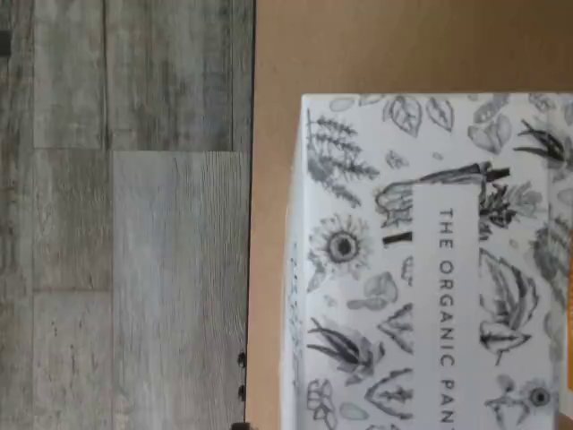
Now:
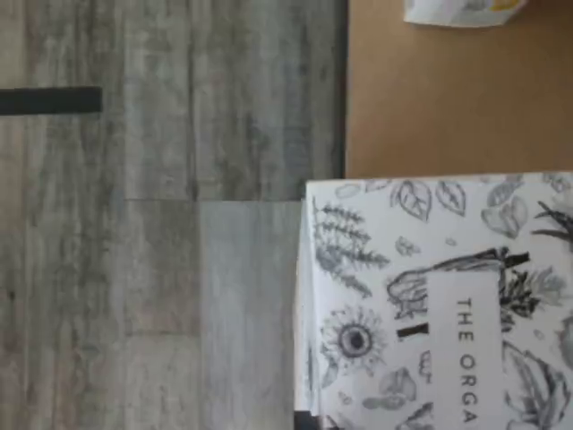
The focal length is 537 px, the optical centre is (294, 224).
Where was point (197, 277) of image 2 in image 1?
[110, 230]
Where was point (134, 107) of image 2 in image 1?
[44, 51]
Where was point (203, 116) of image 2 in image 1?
[117, 61]
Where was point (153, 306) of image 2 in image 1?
[63, 261]
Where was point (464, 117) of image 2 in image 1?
[375, 52]
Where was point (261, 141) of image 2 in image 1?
[179, 87]
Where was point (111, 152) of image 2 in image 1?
[19, 98]
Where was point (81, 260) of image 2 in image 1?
out of view
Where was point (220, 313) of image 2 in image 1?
[135, 269]
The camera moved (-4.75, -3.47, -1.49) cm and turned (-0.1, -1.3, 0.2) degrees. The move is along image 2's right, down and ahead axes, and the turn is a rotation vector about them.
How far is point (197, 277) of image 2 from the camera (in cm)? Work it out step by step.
In image 1: (110, 230)
Lens distortion: small
Corrected for the turn = (110, 230) rotated by (0.1, 1.3, -0.2) degrees = (124, 230)
Disparity in x = 124 - 197 = -73 px
Pixels from centre = 124 - 294 = -170 px
Depth = (focal length * move right - pixels from centre * move ahead) / disparity = (537 * (-4.75) - (-170) * (-1.49)) / (-73) = (-2550.75 - 253.3) / (-73) = -2804.05 / (-73) = 38.4 cm
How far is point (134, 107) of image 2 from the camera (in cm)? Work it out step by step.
In image 1: (44, 51)
Lens distortion: small
Corrected for the turn = (44, 51) rotated by (0.1, 1.3, -0.2) degrees = (58, 53)
Disparity in x = 58 - 134 = -76 px
Pixels from centre = 58 - 294 = -236 px
Depth = (focal length * move right - pixels from centre * move ahead) / disparity = (537 * (-4.75) - (-236) * (-1.49)) / (-76) = (-2550.75 - 351.64) / (-76) = -2902.39 / (-76) = 38.2 cm
